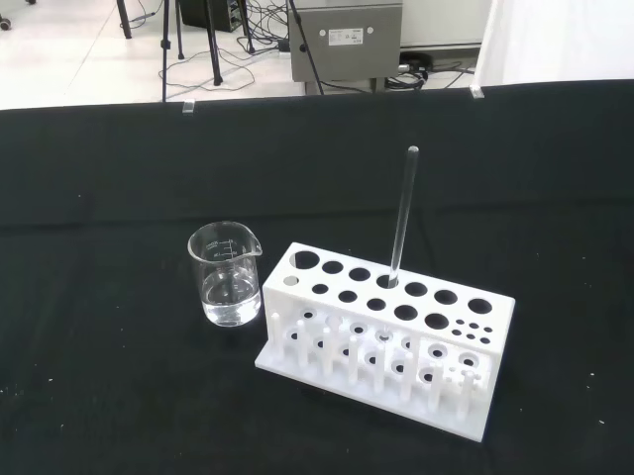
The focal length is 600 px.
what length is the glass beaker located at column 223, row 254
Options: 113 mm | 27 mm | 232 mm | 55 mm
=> 113 mm
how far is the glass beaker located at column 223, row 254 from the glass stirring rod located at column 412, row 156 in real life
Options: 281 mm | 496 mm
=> 281 mm
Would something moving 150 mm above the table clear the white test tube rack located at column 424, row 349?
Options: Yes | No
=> Yes
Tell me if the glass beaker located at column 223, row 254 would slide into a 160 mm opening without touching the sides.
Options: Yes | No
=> Yes
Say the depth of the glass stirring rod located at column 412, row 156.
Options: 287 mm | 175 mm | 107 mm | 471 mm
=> 471 mm
